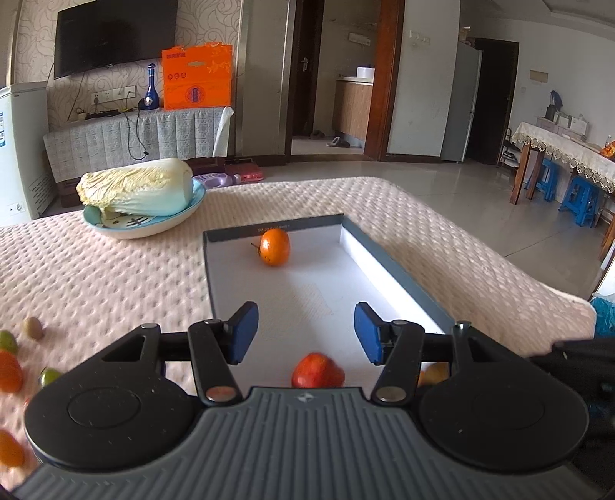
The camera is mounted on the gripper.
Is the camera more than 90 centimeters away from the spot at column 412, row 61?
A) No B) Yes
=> B
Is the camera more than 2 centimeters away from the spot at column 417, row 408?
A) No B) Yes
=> B
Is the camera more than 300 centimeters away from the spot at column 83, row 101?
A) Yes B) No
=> B
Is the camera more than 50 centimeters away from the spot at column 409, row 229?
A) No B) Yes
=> A
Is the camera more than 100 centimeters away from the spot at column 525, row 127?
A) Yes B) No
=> A
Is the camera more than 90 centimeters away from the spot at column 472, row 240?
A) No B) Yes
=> A
